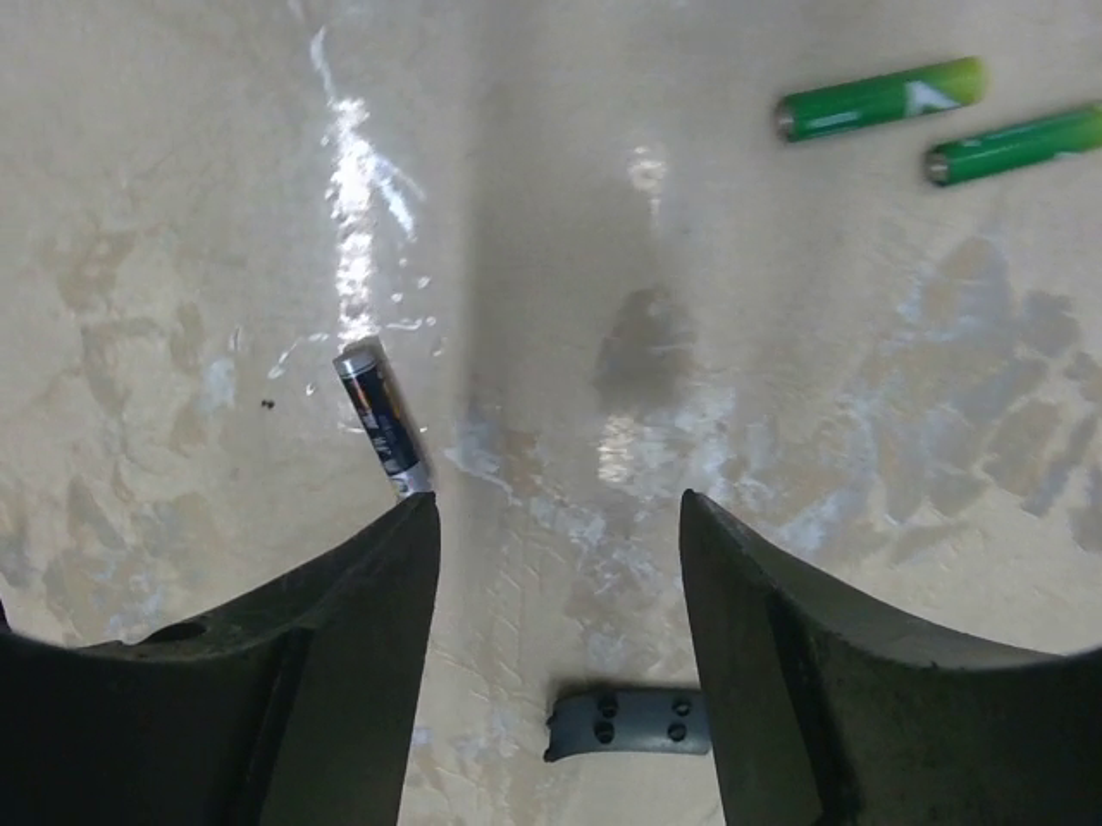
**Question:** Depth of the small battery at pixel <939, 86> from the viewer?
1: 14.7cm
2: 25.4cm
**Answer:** 1

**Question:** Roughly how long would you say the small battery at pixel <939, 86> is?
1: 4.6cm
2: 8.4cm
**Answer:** 1

